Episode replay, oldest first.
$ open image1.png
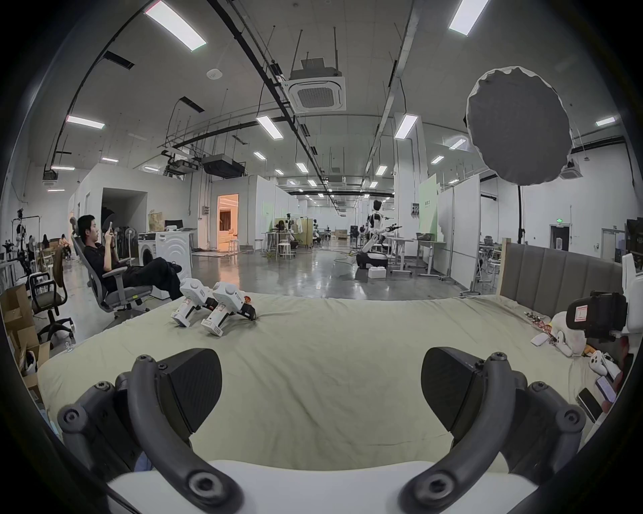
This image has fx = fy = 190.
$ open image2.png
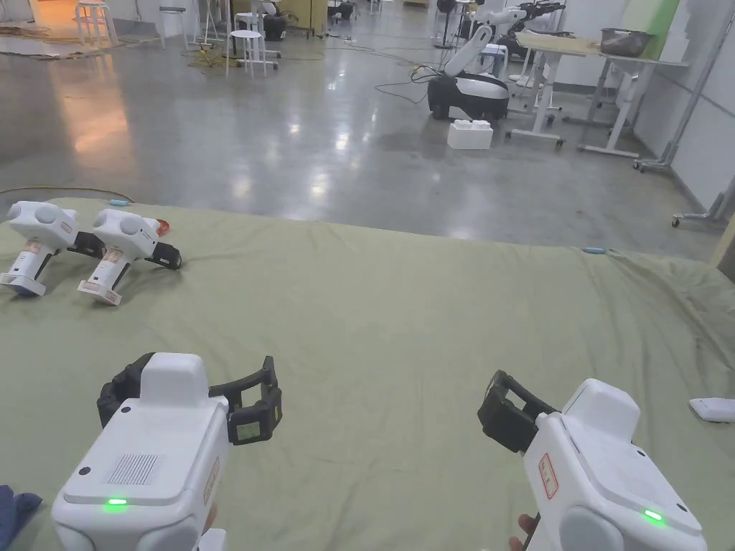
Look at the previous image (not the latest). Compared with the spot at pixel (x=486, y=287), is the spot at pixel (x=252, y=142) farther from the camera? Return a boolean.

True

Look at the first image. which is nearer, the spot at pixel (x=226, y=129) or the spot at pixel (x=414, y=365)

The spot at pixel (x=414, y=365)

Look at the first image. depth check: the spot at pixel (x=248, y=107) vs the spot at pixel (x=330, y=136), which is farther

The spot at pixel (x=330, y=136)

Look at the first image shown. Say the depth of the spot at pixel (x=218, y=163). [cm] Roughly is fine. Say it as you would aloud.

Five hundred forty-two centimetres

